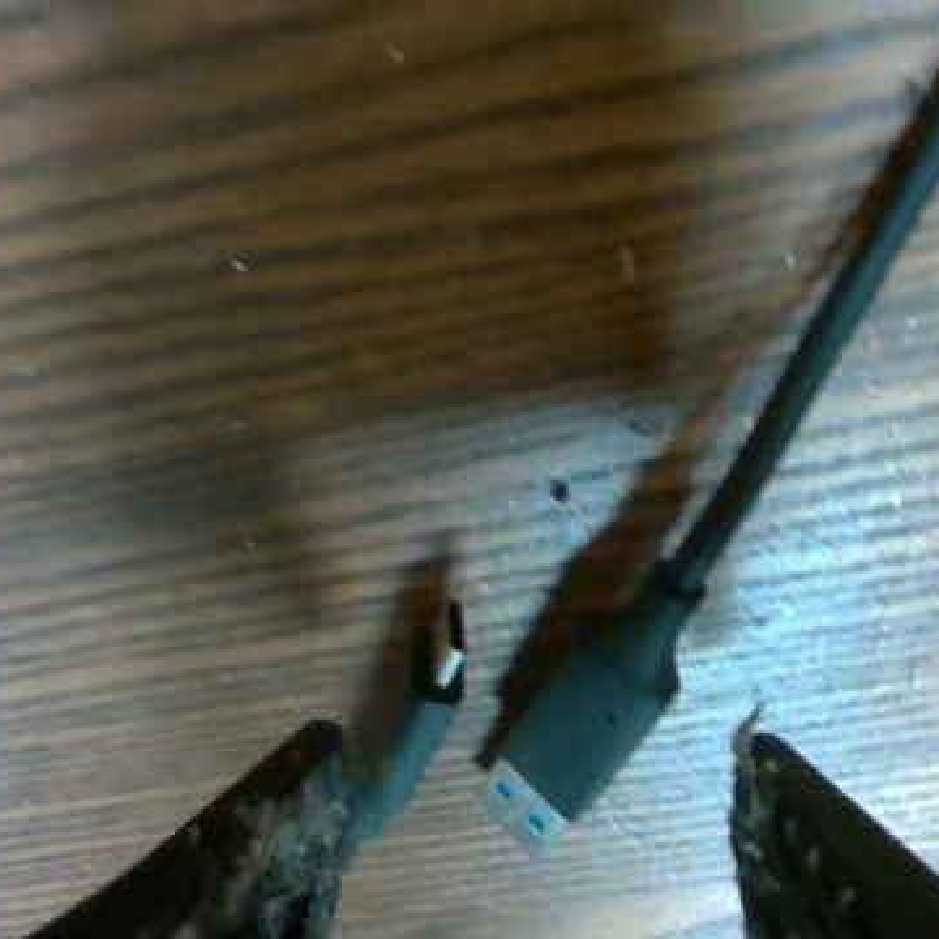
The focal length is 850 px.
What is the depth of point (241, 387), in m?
0.091
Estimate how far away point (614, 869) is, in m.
0.130
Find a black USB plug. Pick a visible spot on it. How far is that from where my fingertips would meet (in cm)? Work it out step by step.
Where the fingertips would meet: pixel (544, 770), depth ≈ 9.5 cm
Black USB plug: pixel (606, 695), depth ≈ 10.3 cm
Ahead = object depth − fingertip depth = 10.3 − 9.5 = 0.8 cm
Right of the fingertips ≈ 0.7 cm
Down from the fingertips ≈ -0.7 cm
Straight-line distance = √(ahead² + right² + down²) = √(0.8² + 0.7² + (-0.7)²) = 1.3 cm
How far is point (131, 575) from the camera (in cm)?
10.4
